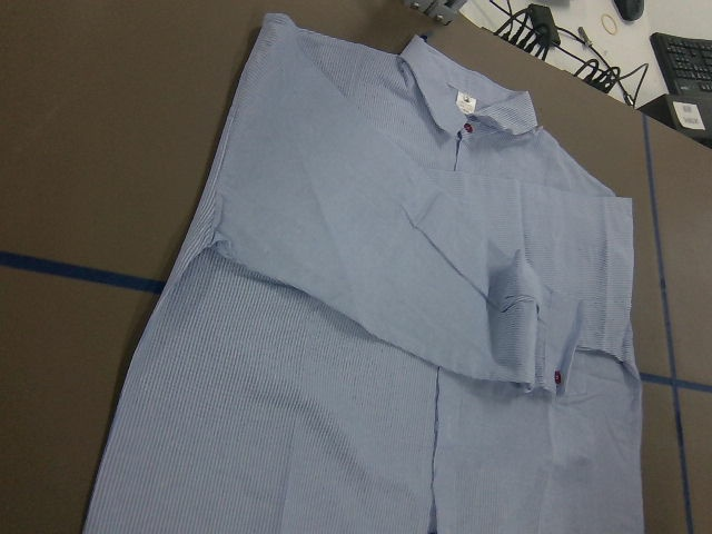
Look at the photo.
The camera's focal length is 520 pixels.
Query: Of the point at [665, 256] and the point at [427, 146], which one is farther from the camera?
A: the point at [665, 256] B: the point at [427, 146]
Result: A: the point at [665, 256]
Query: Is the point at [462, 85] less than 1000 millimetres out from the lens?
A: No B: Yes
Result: B: Yes
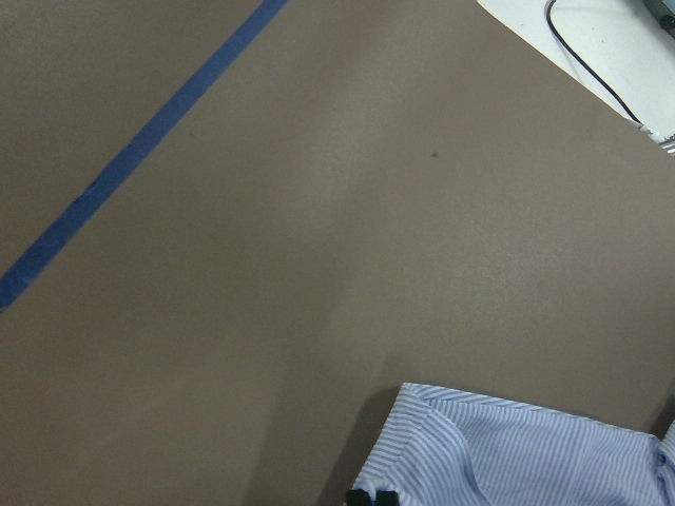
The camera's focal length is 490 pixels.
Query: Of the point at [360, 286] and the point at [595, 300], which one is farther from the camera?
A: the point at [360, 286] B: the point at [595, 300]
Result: B: the point at [595, 300]
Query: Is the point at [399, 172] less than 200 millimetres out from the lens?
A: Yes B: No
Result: B: No
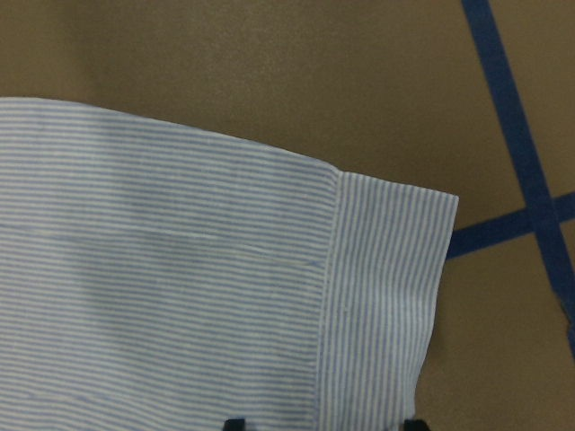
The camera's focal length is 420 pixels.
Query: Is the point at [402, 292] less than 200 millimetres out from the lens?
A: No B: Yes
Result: B: Yes
